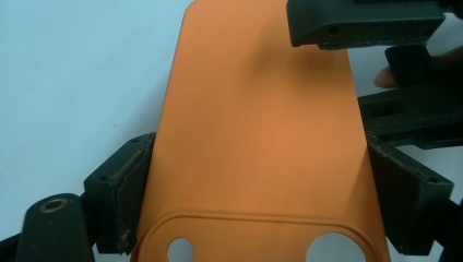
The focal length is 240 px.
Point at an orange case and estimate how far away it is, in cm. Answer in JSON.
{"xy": [261, 182], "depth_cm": 7.9}
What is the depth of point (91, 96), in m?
0.183
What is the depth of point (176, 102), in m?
0.092
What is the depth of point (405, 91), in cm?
11.5
